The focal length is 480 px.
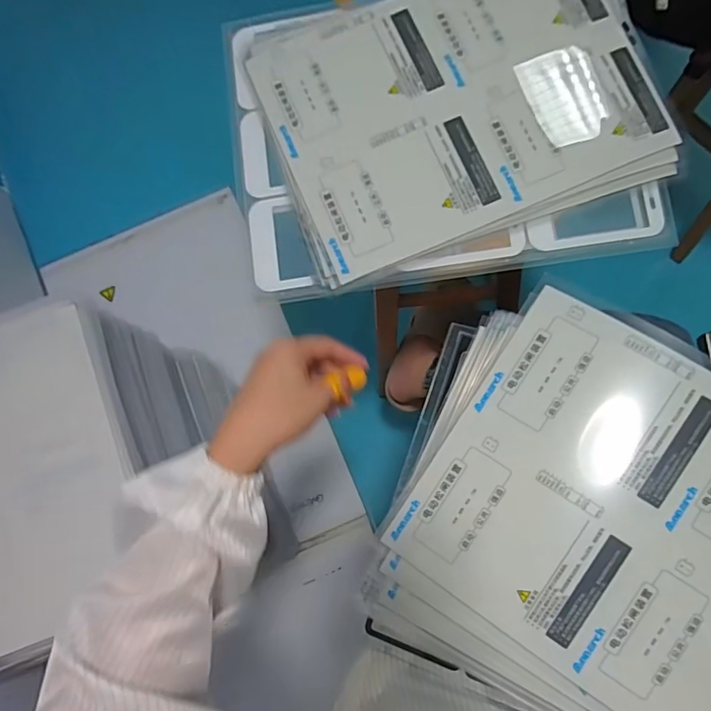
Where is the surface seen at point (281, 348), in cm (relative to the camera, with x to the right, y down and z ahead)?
(-5.2, -0.1, 37.7)

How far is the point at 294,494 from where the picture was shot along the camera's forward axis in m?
1.057

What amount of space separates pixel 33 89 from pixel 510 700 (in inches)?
80.68

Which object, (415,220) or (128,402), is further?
(128,402)

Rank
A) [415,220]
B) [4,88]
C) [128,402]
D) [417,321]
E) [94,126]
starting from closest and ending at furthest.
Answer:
[415,220] → [128,402] → [417,321] → [4,88] → [94,126]

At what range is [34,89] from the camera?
1757 mm

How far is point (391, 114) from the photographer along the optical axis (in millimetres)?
540

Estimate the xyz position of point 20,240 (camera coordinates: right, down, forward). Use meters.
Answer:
(-0.859, -0.271, 1.474)

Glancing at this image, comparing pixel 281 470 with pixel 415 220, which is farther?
pixel 281 470

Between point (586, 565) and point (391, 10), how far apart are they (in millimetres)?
587

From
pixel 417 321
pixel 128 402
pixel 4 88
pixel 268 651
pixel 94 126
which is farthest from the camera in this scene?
pixel 94 126

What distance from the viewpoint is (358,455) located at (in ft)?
3.521

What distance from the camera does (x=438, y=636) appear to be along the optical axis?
37.4 centimetres

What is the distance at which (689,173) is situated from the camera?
919 mm

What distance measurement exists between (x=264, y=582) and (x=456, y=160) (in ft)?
2.917

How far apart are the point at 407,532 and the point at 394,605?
0.065 meters

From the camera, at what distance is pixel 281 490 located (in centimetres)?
106.6

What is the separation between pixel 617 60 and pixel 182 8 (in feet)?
6.350

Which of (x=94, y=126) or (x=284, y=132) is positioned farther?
(x=94, y=126)

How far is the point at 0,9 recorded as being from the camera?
1730 millimetres

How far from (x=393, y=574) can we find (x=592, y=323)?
282 millimetres

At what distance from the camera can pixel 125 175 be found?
1.990m

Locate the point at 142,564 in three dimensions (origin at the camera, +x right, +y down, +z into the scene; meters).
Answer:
(-0.138, 0.140, 0.318)
